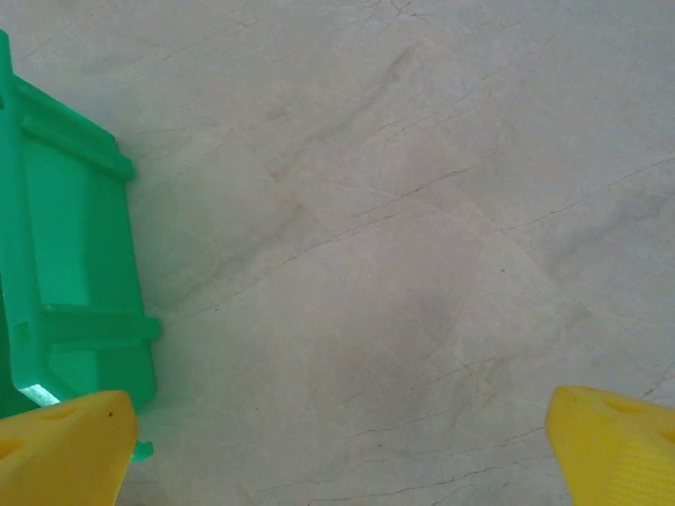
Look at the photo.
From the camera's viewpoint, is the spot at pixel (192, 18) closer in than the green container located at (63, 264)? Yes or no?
no
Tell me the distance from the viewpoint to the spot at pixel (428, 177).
about 19.8cm
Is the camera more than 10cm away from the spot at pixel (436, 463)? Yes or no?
yes
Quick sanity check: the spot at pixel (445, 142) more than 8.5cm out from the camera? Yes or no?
yes
